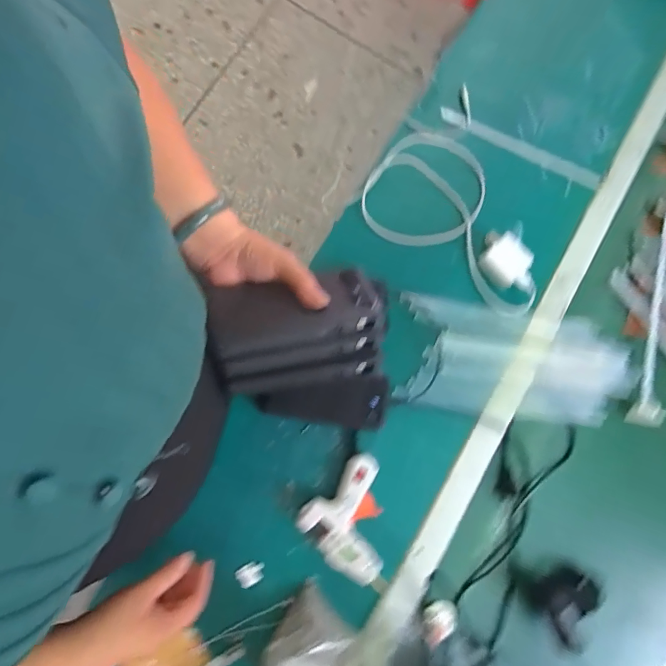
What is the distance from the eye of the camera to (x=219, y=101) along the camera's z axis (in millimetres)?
1357

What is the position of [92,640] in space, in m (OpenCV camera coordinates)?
(-0.205, 0.261, 0.366)

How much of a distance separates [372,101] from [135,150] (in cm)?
140.7

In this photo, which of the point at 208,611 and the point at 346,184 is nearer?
the point at 208,611

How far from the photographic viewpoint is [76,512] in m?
0.188

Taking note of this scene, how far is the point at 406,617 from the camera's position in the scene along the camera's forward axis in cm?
53.9

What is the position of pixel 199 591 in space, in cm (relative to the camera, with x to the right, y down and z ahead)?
(-13.9, 26.8, 45.1)

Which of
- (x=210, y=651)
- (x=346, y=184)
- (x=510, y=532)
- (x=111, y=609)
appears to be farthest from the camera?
(x=346, y=184)

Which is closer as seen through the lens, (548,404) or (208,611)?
(208,611)

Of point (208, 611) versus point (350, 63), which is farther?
point (350, 63)

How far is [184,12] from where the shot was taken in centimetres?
135.6

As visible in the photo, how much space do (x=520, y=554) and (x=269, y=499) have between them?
1.095 ft

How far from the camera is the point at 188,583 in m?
0.452

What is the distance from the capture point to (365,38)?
1429 millimetres

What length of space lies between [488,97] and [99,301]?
679 mm

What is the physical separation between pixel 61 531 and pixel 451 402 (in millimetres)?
467

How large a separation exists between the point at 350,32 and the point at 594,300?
4.258 feet

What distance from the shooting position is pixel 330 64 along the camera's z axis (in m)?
1.411

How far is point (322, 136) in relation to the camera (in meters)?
1.383

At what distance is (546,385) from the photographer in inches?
22.90

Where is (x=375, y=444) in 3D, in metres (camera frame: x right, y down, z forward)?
(0.053, 0.139, 0.544)

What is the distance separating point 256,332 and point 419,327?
281mm

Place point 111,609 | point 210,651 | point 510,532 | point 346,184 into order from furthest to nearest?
point 346,184 > point 510,532 > point 210,651 > point 111,609
